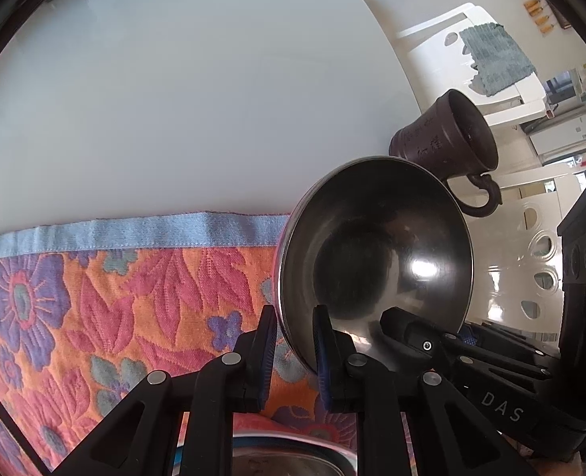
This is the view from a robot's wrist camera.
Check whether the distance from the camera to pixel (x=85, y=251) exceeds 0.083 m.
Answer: Yes
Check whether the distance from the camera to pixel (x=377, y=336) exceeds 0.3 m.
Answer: No
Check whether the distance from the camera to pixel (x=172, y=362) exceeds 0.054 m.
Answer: Yes
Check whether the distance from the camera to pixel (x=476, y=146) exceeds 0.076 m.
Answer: Yes
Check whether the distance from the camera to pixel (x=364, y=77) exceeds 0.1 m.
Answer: Yes
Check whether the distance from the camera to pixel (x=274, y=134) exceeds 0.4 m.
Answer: No
